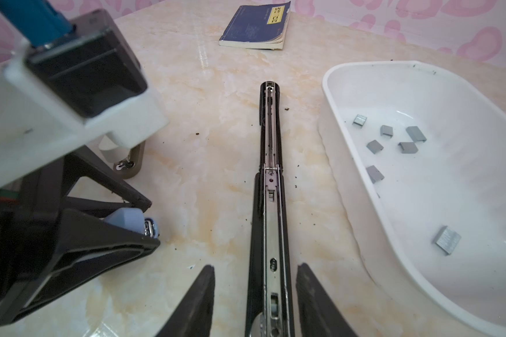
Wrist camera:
If the camera swivels sideways, in which direction, left or right, is the staples lost before it is ever centred? Format: JSON
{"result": "left"}

If every pixel's x were replaced by width minus x, which side would the staples land on, right or left? Format: JSON
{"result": "left"}

